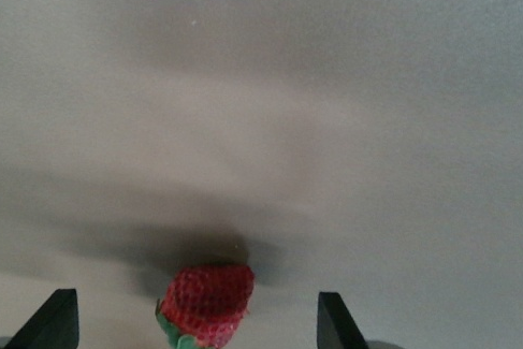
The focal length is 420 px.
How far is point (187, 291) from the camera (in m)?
0.15
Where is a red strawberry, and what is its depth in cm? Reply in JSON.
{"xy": [201, 310], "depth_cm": 15.0}
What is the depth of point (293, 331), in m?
0.19
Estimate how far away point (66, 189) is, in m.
0.15
